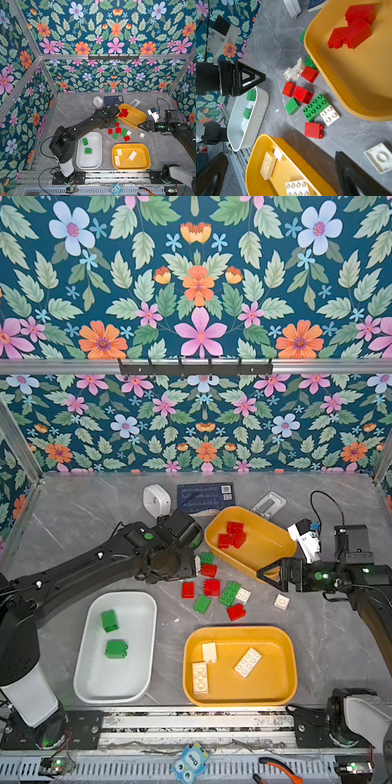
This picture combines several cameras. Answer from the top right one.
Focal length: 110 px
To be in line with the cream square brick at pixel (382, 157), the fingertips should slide 16.4 centimeters right.
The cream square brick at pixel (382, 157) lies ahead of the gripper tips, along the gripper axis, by 4.9 centimeters.
